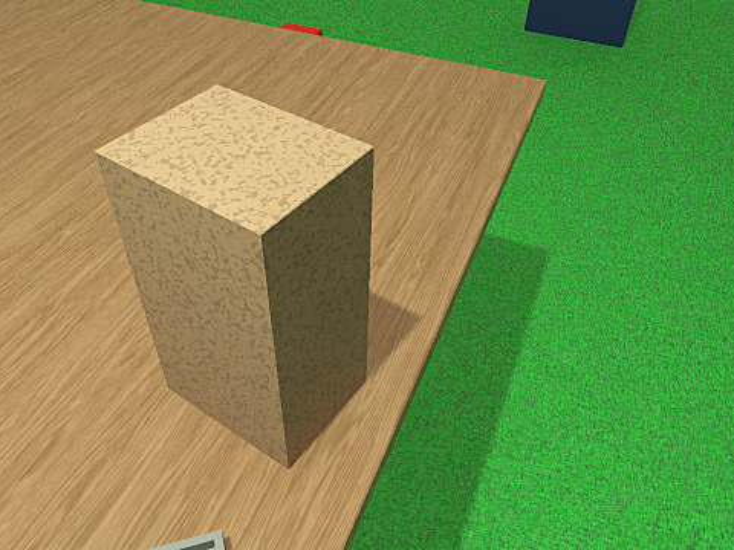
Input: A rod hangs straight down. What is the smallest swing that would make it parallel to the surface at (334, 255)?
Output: 0°
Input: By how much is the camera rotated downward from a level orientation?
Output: 44°
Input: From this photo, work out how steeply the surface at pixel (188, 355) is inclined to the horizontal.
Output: 90°
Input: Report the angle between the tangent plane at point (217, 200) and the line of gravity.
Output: 89°
